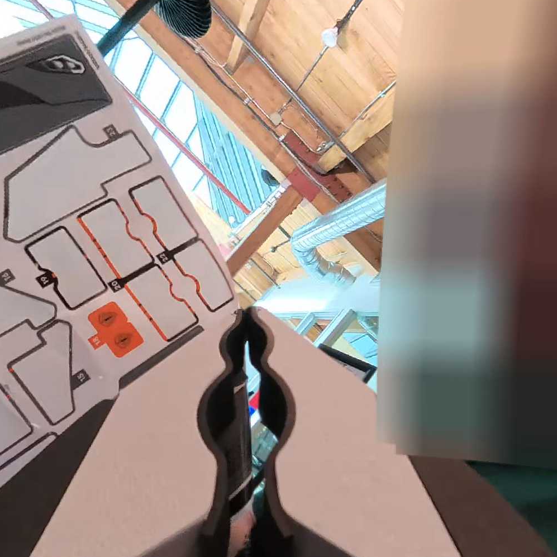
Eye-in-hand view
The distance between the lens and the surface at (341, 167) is 4.81 metres.
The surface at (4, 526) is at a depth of 0.06 metres.
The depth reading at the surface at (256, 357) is 0.12 metres.
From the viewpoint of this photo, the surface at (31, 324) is 0.13 metres away.
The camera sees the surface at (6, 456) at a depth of 0.12 metres.
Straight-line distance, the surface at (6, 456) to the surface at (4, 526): 0.07 metres.
